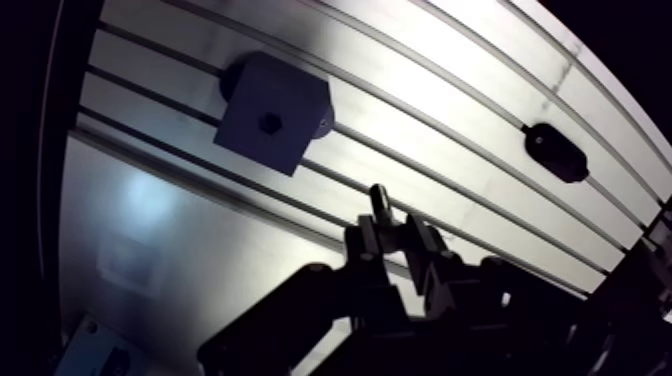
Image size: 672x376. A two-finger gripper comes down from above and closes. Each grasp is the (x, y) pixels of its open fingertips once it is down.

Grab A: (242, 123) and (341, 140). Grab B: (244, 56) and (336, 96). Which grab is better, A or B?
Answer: B

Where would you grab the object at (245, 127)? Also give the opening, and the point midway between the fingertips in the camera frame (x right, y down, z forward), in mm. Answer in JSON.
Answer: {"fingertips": [[227, 90], [320, 132]], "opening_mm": 90, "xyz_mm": [-42, -71, 331]}

